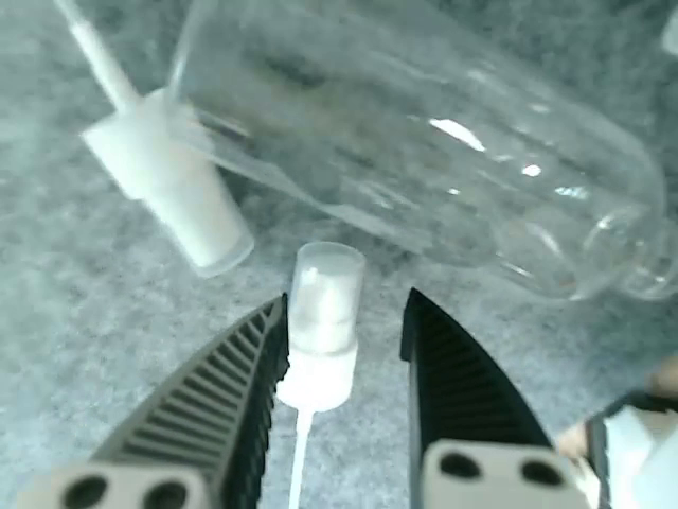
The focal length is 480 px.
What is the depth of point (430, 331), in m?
0.116
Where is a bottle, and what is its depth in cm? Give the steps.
Location: (368, 108)
Opposite edges: (392, 241), (482, 41)
Size in pixels = √((482 − 392)² + (241 − 41)²) = 219 px
Physical size ≈ 5.4 cm
Distance = focal length × physical size / size in pixels = 480 × 5.4 / 219 = 11.8 cm
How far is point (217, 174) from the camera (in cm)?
12.4
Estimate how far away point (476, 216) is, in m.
0.130
